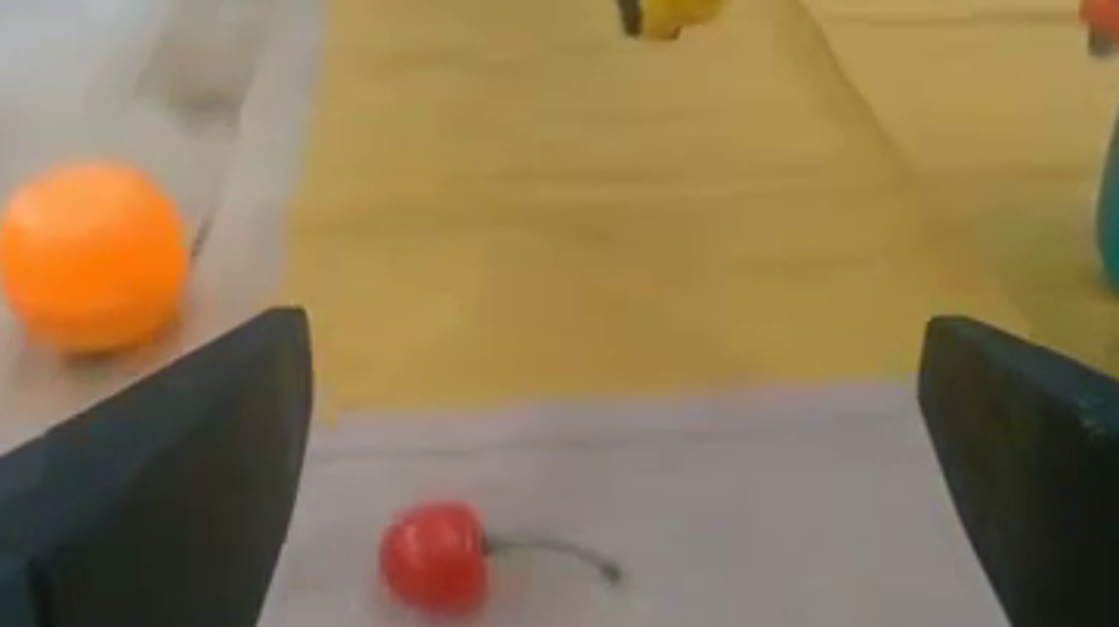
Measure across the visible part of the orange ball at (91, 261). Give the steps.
Real span ~ 5.5 cm
Edges: (91, 162), (91, 350)
Span in pixels = 350 - 162 = 188 px
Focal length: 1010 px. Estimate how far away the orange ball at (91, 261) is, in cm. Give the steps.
Distance from the camera = focal length * real span / span in pixels = 1010 * 5.5 / 188 = 29.5 cm
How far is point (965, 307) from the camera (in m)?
0.30
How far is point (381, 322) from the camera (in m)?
0.30
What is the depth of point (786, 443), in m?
0.27
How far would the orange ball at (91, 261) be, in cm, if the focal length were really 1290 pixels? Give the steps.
Distance from the camera = focal length * real span / span in pixels = 1290 * 5.5 / 188 = 37.7 cm
